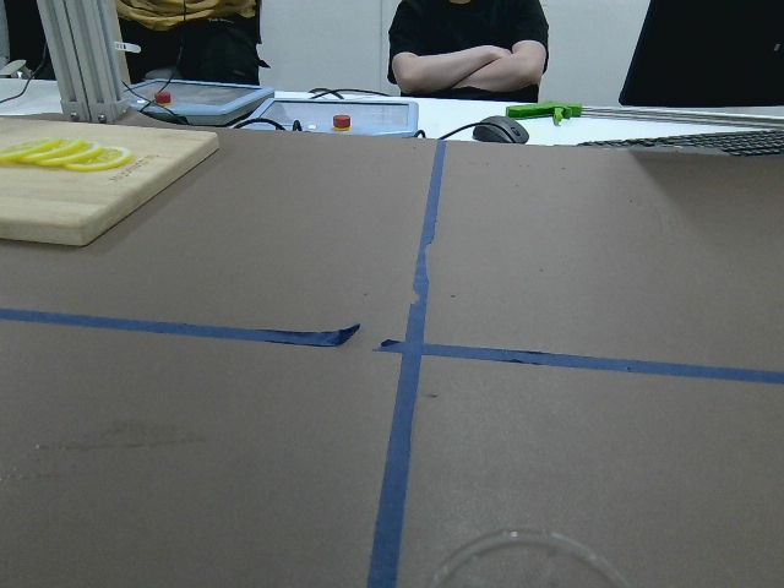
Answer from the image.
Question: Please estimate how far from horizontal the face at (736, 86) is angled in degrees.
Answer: ~84°

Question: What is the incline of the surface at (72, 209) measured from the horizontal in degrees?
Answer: ~1°

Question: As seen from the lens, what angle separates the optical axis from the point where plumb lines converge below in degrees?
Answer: ~59°

